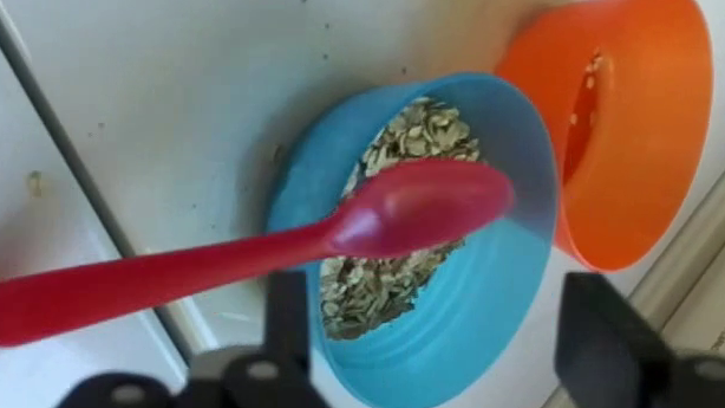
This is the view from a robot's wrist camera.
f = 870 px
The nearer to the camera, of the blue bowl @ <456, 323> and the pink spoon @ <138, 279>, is the pink spoon.
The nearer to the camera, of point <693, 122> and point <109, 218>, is point <109, 218>.
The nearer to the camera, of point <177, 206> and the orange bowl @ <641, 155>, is point <177, 206>.
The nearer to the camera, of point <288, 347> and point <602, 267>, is point <288, 347>.
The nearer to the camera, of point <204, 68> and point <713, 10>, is point <204, 68>.
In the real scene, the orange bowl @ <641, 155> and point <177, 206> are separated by 24.0 centimeters, point to point.
